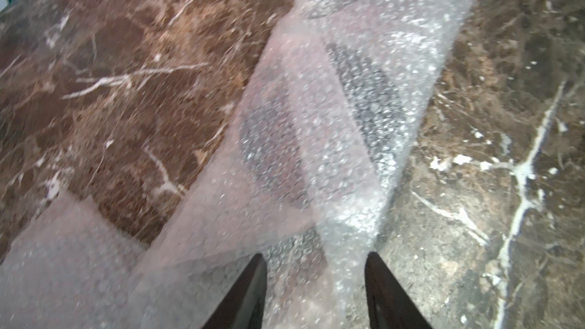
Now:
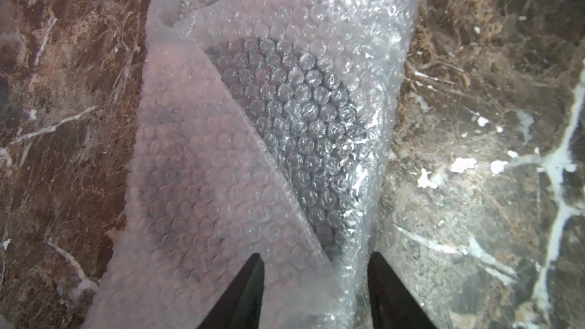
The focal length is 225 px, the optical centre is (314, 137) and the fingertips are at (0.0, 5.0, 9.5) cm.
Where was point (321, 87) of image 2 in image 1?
[382, 83]
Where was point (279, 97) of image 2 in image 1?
[353, 83]
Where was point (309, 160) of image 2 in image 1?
[367, 125]
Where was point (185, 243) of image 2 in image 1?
[268, 163]
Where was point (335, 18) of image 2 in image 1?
[398, 45]
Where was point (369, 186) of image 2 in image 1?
[402, 151]
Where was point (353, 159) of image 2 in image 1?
[395, 131]
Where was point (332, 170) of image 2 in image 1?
[381, 135]
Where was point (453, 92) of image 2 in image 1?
[461, 112]
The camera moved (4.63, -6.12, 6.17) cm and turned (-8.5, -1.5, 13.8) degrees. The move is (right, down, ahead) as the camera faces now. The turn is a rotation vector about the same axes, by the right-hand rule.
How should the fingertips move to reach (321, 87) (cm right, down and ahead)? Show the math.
Match in image 1: (382, 83)
Lens distortion: small
Corrected for the turn = (382, 83) rotated by (8.5, 1.5, -13.8) degrees = (372, 29)
Shift in y = 29 − 87 = -58 px
Pixels from centre = 29 − 137 = -108 px
Depth = (focal length × move down − pixels from centre × move ahead) ÷ shift = (225 × (-6.12) − (-108) × 6.17) ÷ (-58) = (-1377 − (-666.36)) ÷ (-58) = -710.64 ÷ (-58) = 12.3 cm
Right of the camera ≈ 0.4 cm
Down from the camera ≈ -2.5 cm
Offset = (right, down, depth) − fingertips = (0.4, -2.5, 12.3) − (0.0, 5.0, 9.5) = (0.4, -7.5, 2.8) cm
Between the fingers? no
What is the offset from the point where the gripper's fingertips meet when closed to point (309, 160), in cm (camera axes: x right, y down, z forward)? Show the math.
Match in image 1: (367, 125)
Lens distortion: small
Corrected for the turn = (367, 125) rotated by (8.5, 1.5, -13.8) degrees = (366, 78)
Shift in y = 78 − 160 = -82 px
Pixels from centre = 78 − 137 = -59 px
Depth = (focal length × move down − pixels from centre × move ahead) ÷ shift = (225 × (-6.12) − (-59) × 6.17) ÷ (-82) = (-1377 − (-364.03)) ÷ (-82) = -1012.97 ÷ (-82) = 12.4 cm
Right of the camera = (x − centre x) × depth ÷ focal length = (309 − 314) × 12.4 ÷ 225 = -0.3 cm
Down from the camera = (y − centre y) × depth ÷ focal length = (160 − 137) × 12.4 ÷ 225 = 1.3 cm
Offset = (right, down, depth) − fingertips = (-0.3, 1.3, 12.4) − (0.0, 5.0, 9.5) = (-0.3, -3.7, 2.9) cm
Between the fingers? no
